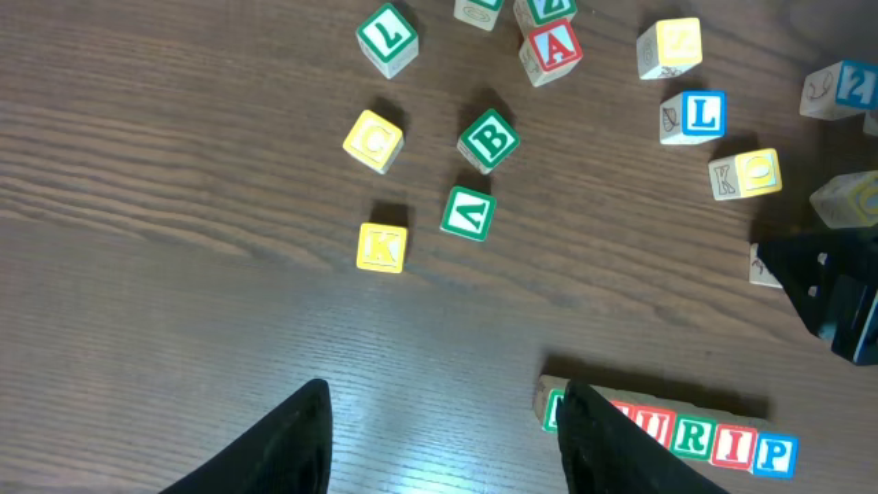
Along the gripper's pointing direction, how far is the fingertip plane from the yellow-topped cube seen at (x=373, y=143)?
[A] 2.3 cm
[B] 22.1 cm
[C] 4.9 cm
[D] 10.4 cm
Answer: B
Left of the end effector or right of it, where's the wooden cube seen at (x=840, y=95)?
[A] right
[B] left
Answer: A
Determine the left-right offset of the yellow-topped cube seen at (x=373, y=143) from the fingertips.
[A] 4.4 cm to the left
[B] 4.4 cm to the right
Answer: A
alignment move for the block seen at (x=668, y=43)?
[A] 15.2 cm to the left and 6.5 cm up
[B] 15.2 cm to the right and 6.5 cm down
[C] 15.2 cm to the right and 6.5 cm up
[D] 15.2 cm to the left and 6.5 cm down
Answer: C
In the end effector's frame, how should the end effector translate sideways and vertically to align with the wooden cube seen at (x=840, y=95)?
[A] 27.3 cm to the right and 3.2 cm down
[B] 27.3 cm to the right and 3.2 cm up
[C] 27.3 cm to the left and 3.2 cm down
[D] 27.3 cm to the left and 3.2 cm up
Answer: B
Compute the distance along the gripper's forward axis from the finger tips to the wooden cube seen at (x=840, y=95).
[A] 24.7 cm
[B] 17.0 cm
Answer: A
